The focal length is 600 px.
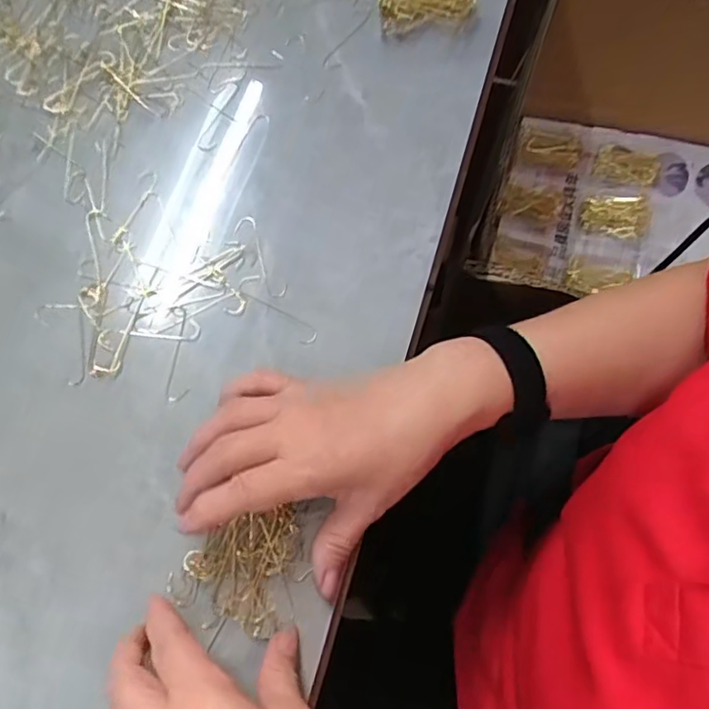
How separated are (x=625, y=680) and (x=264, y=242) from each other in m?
0.311

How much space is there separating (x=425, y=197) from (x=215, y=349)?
175 mm

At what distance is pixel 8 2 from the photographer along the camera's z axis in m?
0.479

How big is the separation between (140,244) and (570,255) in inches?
19.14

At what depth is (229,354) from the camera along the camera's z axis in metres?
0.380

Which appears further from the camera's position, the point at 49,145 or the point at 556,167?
the point at 556,167

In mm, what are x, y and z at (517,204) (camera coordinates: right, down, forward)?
(189, -174, 701)

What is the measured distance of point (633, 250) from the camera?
26.80 inches

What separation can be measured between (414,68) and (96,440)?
0.339 m

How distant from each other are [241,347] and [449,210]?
0.569 ft

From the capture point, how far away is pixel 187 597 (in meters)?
0.335

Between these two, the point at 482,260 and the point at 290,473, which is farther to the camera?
the point at 482,260

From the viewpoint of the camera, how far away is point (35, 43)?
0.459m

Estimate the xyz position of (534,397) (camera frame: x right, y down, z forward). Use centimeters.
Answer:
(10.2, 2.4, 34.2)

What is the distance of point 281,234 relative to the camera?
1.334 feet

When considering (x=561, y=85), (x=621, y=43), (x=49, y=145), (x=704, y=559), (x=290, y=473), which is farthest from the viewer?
(x=561, y=85)

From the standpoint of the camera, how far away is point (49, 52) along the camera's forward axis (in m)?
0.458

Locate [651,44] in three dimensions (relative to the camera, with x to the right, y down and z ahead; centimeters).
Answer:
(29.9, -31.3, 60.9)

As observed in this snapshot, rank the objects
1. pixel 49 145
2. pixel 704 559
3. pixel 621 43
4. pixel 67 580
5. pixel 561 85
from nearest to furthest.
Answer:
1. pixel 704 559
2. pixel 67 580
3. pixel 49 145
4. pixel 621 43
5. pixel 561 85

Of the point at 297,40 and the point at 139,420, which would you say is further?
the point at 297,40

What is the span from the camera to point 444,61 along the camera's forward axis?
0.456 m

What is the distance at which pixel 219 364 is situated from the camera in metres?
0.378

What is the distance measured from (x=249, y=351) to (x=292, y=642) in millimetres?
169
